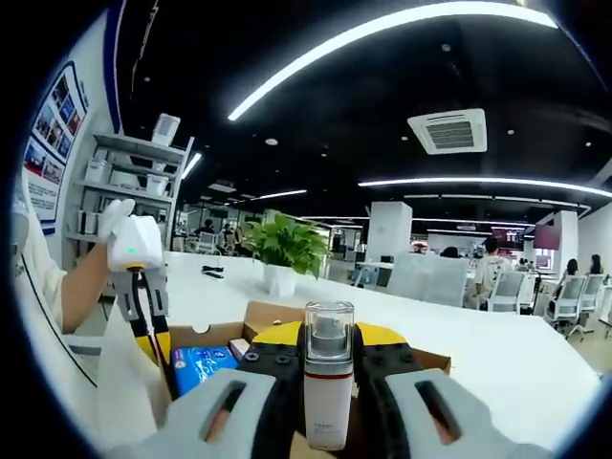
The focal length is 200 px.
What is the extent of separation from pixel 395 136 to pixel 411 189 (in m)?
2.428

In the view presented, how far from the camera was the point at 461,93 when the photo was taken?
143.2 centimetres

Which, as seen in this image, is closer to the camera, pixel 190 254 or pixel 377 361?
pixel 377 361

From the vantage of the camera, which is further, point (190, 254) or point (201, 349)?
point (190, 254)

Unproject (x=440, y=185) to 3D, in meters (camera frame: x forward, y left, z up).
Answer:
(4.116, -2.797, 1.117)

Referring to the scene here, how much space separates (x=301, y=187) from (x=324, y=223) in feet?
3.743

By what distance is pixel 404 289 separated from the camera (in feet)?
3.517

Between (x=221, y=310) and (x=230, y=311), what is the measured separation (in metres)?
0.030

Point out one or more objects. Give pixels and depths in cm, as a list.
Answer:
- upright white bottle (328, 382): 8.7 cm

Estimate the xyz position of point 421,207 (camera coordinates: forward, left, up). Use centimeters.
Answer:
(542.1, -291.0, 73.8)

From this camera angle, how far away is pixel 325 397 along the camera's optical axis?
8.5cm

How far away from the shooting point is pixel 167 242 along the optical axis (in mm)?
1768

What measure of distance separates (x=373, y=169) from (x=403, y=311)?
11.548 ft

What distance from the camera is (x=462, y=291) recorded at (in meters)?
0.836

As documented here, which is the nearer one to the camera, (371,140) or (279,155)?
(371,140)

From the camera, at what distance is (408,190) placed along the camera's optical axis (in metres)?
4.777

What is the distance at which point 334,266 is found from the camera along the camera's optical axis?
536.2 cm

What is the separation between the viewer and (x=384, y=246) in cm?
537.2
